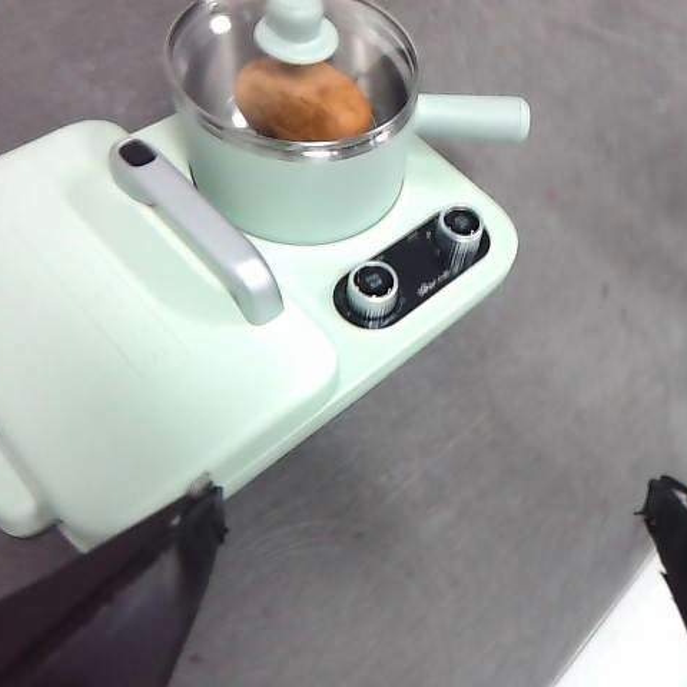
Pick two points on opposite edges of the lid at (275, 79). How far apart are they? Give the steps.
Actual size ~ 15.1 cm
Endpoints: (169, 79), (417, 79)
Size in pixels = 417 - 169 = 248 px
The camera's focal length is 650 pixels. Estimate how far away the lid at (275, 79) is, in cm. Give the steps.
Depth = focal length * actual size / size in pixels = 650 * 15.1 / 248 = 39.6 cm
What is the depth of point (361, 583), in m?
0.398
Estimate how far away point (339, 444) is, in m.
0.440
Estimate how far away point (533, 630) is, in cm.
40.2
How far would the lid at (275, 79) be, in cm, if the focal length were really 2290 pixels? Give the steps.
Depth = focal length * actual size / size in pixels = 2290 * 15.1 / 248 = 139.4 cm
